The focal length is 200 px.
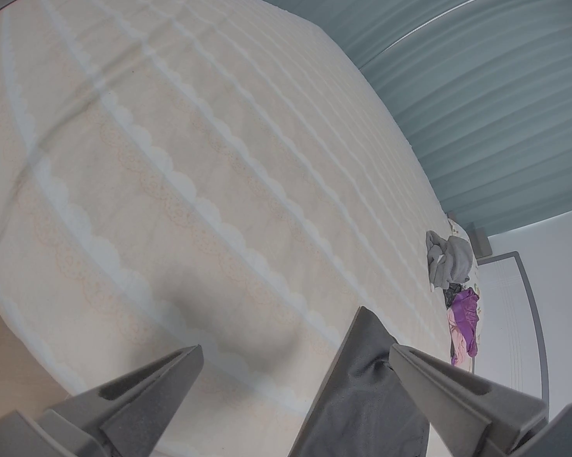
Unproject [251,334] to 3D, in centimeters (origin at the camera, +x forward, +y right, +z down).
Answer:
(14.0, -2.7, 8.1)

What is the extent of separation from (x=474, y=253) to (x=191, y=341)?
1.895m

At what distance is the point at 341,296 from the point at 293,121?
248 millimetres

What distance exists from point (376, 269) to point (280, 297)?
18.4 centimetres

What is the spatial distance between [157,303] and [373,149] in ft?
1.744

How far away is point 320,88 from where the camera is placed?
402 millimetres

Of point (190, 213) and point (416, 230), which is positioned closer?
point (190, 213)

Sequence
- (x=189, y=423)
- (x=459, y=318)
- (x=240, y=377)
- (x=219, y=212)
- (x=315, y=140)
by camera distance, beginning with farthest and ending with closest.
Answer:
(x=459, y=318) > (x=315, y=140) > (x=219, y=212) > (x=240, y=377) > (x=189, y=423)

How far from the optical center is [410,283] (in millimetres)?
363

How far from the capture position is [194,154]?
0.540 feet

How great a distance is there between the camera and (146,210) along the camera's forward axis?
12.5 centimetres

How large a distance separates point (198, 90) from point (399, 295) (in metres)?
0.418

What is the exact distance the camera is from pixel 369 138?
48.5 centimetres

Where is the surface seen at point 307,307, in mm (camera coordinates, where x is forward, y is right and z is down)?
(182, 20, 75)

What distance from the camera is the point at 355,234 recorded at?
0.912 feet

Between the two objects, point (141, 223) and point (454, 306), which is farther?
point (454, 306)

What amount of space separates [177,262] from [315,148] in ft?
0.794

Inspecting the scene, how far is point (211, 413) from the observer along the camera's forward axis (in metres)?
0.098

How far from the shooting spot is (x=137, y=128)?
137 millimetres

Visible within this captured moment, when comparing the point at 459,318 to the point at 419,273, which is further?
the point at 459,318

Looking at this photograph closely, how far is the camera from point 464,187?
4.012 feet

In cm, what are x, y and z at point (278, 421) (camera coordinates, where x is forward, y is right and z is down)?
(12.0, -0.9, 15.6)

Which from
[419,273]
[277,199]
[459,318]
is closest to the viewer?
[277,199]
